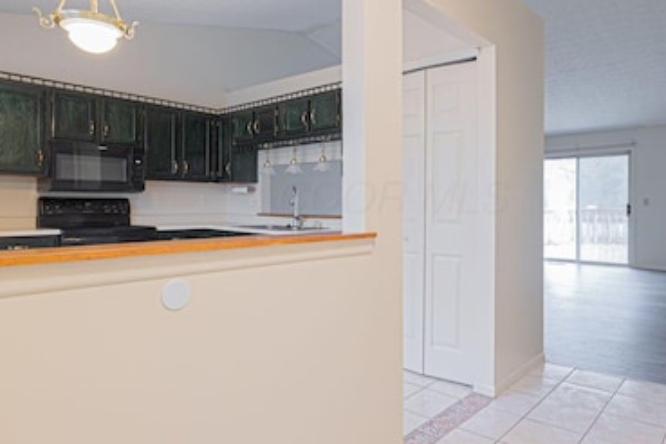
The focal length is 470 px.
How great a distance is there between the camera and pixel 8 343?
1178 mm

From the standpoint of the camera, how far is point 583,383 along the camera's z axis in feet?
10.0

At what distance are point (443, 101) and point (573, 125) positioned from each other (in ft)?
21.0

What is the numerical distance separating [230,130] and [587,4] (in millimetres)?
3954

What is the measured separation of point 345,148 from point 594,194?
8629mm

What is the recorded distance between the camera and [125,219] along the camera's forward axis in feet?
16.0

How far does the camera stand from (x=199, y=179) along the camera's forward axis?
5247 mm

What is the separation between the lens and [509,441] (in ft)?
7.88

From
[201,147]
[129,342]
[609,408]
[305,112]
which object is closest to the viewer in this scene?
[129,342]

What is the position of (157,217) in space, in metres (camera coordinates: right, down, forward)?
(-1.78, -0.07, 5.23)

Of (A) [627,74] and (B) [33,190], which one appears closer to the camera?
(B) [33,190]

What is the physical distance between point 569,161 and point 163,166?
786cm

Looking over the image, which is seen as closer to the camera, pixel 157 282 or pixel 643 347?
pixel 157 282

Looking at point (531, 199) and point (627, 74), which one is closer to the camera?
point (531, 199)

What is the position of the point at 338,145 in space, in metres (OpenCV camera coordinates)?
(0.08, -0.73, 4.41)

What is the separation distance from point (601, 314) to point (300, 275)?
4.42 m

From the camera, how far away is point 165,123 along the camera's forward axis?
4.95 m

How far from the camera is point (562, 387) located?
3.03 metres

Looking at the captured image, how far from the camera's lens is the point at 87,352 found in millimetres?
1298

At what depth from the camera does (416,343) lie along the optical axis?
348 centimetres

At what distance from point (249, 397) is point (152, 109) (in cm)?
390

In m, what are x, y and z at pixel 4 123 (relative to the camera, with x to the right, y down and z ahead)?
(-2.53, -0.79, 4.03)

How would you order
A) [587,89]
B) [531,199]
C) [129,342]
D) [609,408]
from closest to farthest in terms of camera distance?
[129,342] → [609,408] → [531,199] → [587,89]
